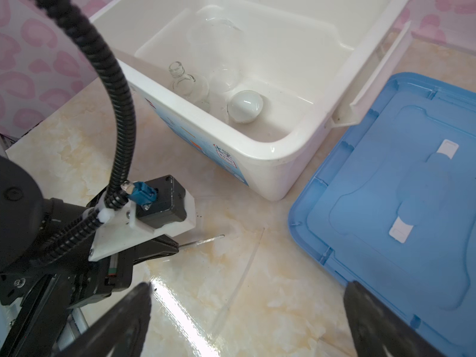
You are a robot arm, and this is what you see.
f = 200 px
Someone directly behind the camera, looking where it looks, wants to face the white bin located at column 311, row 43. Should they turn right or left? Answer: right
Which side edge, right or left, would the white bin located at column 311, row 43 leave the frame through if it took the shortest horizontal path out? Answer: right
